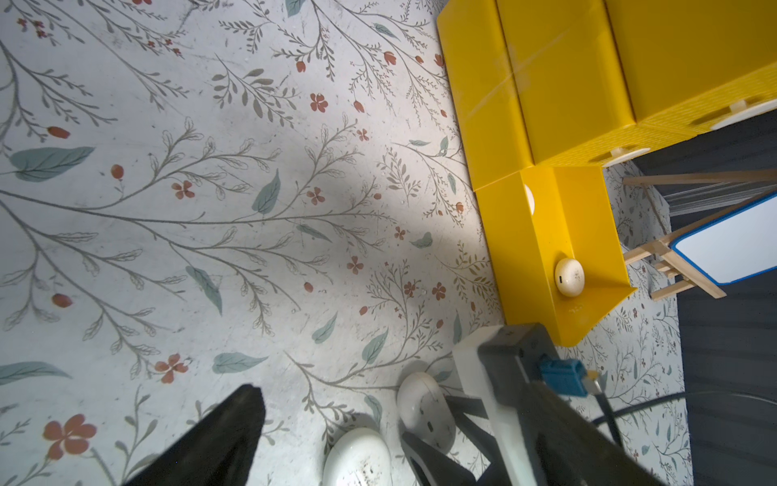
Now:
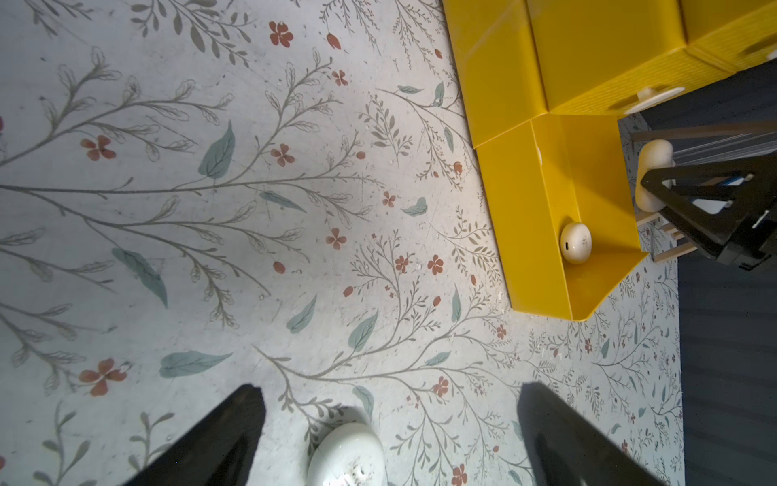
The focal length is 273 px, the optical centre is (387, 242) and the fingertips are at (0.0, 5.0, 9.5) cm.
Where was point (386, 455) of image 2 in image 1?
[392, 462]
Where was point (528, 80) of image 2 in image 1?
[517, 139]
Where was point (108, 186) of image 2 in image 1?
[187, 218]
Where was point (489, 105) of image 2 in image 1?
[486, 156]
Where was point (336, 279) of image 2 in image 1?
[354, 299]
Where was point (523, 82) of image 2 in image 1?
[513, 141]
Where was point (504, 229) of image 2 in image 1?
[500, 261]
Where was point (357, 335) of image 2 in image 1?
[370, 349]
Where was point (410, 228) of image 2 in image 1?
[417, 258]
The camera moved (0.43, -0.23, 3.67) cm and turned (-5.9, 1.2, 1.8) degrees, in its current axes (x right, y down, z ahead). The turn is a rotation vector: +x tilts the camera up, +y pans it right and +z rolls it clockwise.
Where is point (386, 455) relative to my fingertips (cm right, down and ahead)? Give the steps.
Match in image 1: (392, 462)
Lens distortion: small
With the camera's turn undone = (392, 462) rotated by (5.9, -1.2, -1.8) degrees = (392, 419)
Disparity in y = 419 - 455 = -36 px
Pixels from centre = 419 - 242 = 177 px
Depth = (focal length · move down - pixels from centre · move ahead) / disparity = (273 · (-0.23) - 177 · 3.67) / (-36) = (-62.79 - 649.59) / (-36) = -712.38 / (-36) = 19.8 cm
Right of the camera ≈ -0.1 cm
Down from the camera ≈ 14.5 cm
From the fingertips = (right, down, depth) - fingertips = (-0.1, 14.5, 19.8) - (0.0, 5.0, 9.5) = (-0.1, 9.5, 10.3) cm
Is that point where the fingertips would close? no
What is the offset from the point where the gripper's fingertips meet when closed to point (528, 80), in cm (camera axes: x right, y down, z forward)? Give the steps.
Match in image 1: (517, 139)
Lens distortion: small
With the camera's turn undone = (517, 139) rotated by (5.9, -1.2, -1.8) degrees = (512, 102)
Disparity in y = 102 - 80 = 22 px
Pixels from centre = 102 - 242 = -140 px
Depth = (focal length · move down - pixels from centre · move ahead) / disparity = (273 · (-0.23) - (-140) · 3.67) / 22 = (-62.79 - (-513.8)) / 22 = 451.01 / 22 = 20.5 cm
Right of the camera ≈ 10.6 cm
Down from the camera ≈ -11.4 cm
From the fingertips = (right, down, depth) - fingertips = (10.6, -11.4, 20.5) - (0.0, 5.0, 9.5) = (10.6, -16.4, 11.0) cm
Is that point where the fingertips would close? no
